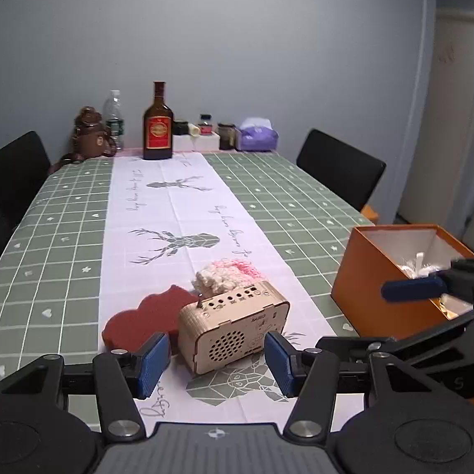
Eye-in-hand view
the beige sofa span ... Not in view.
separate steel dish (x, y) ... No separate steel dish in this image.
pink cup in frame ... No.
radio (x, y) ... [233, 326]
